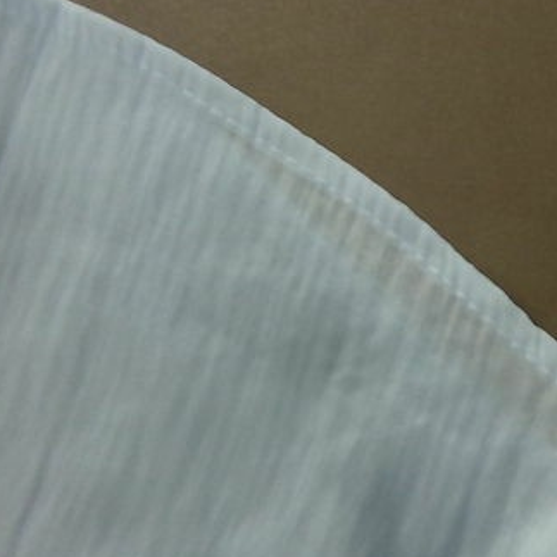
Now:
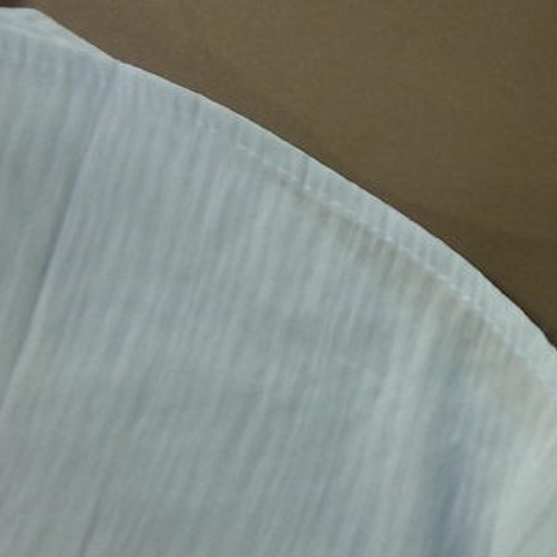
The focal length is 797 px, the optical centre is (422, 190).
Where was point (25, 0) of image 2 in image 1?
out of view
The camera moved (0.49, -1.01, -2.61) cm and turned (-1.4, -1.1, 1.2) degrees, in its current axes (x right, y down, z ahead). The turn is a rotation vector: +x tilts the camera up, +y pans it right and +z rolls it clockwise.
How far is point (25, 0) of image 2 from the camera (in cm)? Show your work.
Match in image 1: out of view, so can't triangulate
Depth by eye ~ 20.3 cm
